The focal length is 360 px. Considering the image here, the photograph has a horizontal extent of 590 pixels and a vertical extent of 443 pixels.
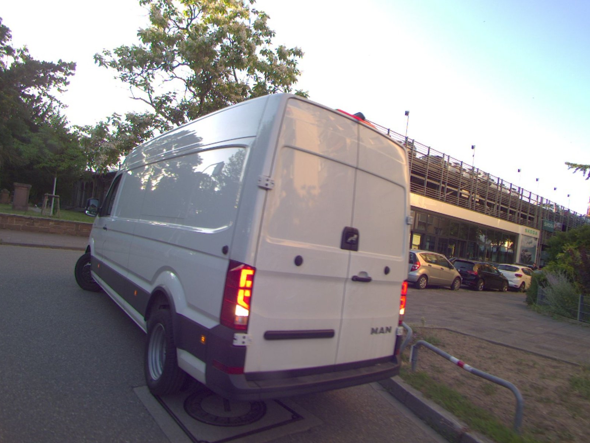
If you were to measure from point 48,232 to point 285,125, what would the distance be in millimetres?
16191

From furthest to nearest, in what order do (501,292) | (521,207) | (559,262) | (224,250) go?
(521,207) → (501,292) → (559,262) → (224,250)

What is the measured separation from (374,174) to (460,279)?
50.3ft

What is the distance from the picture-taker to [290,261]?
101 inches

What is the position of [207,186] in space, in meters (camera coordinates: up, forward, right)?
(0.28, 3.06, -0.72)

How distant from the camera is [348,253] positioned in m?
2.89

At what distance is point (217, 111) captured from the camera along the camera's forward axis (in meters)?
3.37

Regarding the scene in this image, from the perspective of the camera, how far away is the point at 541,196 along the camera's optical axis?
1736 inches

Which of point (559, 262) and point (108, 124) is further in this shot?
point (108, 124)

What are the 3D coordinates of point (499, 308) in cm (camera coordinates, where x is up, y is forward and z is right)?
(-253, 1083, 621)

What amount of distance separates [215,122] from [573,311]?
11138 mm

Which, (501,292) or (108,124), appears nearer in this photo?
(108,124)

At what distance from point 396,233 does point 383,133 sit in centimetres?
88

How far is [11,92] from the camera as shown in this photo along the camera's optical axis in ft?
102

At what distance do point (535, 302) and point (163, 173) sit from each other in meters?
13.0

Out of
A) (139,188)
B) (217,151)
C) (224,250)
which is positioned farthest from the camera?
(139,188)

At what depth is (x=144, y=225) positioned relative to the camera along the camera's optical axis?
13.5 feet

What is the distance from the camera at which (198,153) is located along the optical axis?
11.3 feet

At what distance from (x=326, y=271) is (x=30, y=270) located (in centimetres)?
754

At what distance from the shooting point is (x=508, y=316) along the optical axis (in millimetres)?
9234

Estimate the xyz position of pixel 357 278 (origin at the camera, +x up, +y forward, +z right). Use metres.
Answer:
(-0.45, 2.93, 0.51)

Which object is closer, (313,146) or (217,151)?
(313,146)

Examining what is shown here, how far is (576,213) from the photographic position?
170ft
